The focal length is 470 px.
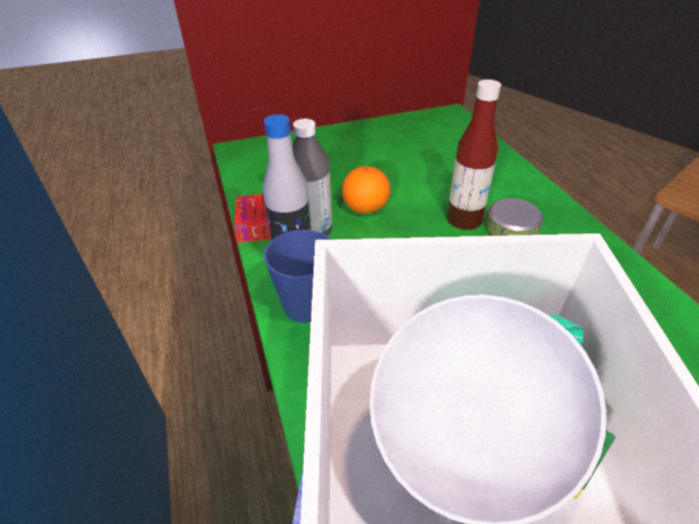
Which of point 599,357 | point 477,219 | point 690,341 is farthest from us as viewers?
point 477,219

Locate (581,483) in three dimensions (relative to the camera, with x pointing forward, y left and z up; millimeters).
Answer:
(338, -166, -158)

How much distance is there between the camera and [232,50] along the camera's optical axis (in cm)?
90.1

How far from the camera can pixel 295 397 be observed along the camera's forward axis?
21.87 inches

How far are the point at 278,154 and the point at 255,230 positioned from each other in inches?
7.56

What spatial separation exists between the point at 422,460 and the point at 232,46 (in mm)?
806

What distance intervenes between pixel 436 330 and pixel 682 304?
42.9cm

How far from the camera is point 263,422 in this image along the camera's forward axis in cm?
155.7

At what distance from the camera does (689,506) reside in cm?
36.2

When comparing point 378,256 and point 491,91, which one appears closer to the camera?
point 378,256

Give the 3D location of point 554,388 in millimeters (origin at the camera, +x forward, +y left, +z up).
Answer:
(413, -179, -111)

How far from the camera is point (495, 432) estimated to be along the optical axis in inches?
16.67

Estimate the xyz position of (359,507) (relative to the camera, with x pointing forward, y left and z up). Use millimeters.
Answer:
(461, -9, -238)

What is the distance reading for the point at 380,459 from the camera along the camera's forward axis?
49.5 centimetres

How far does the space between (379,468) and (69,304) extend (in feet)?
2.51

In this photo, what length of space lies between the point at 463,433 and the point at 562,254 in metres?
0.22

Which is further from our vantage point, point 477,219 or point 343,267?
point 477,219

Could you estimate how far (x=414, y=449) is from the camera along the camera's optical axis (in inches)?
16.42

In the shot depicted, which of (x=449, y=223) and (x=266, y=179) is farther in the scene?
(x=449, y=223)

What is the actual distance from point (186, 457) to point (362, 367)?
3.744 feet

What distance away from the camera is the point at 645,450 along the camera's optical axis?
41.4 centimetres

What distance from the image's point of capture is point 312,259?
652 millimetres

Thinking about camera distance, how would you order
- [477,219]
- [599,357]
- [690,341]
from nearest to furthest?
1. [599,357]
2. [690,341]
3. [477,219]
